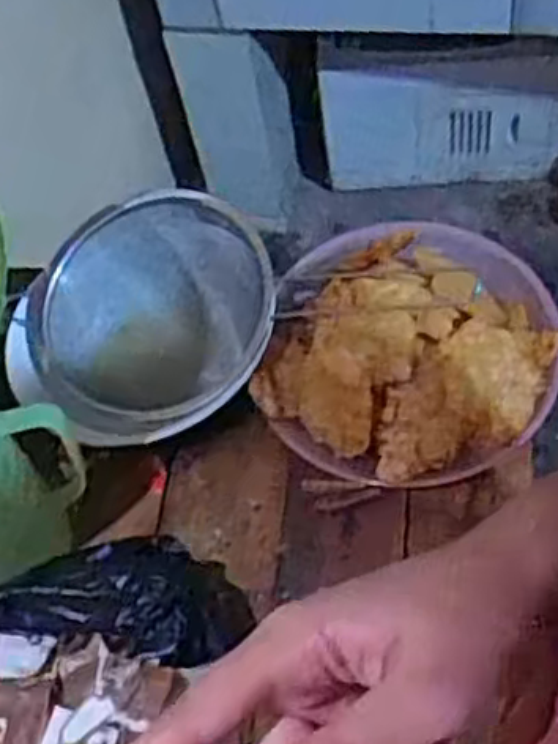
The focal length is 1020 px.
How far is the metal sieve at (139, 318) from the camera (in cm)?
73.0
